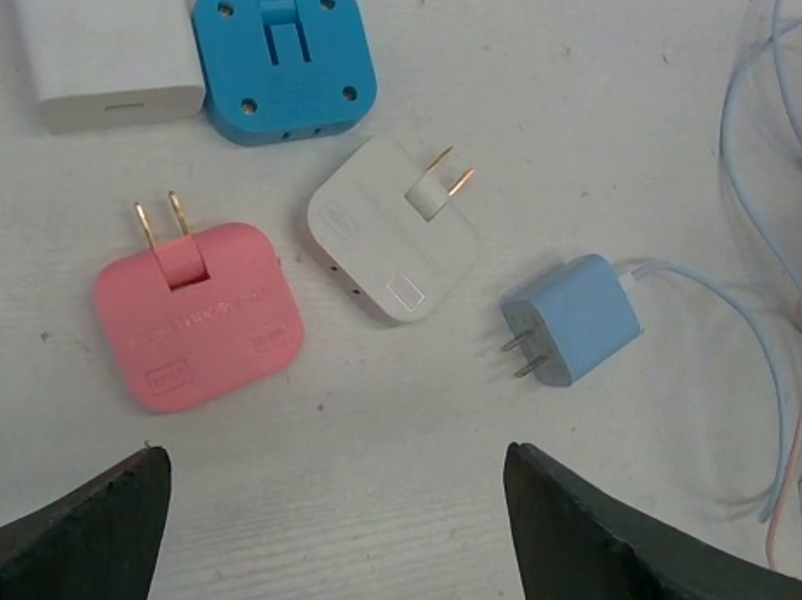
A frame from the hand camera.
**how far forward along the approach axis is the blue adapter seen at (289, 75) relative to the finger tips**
161 mm forward.

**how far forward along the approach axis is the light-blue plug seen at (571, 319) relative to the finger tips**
111 mm forward.

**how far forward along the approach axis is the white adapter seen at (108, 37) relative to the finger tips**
135 mm forward.

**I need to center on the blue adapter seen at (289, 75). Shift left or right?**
I'm going with left.

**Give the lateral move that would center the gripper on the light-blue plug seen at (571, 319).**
Around 88 mm to the right.

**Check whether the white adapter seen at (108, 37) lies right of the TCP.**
no

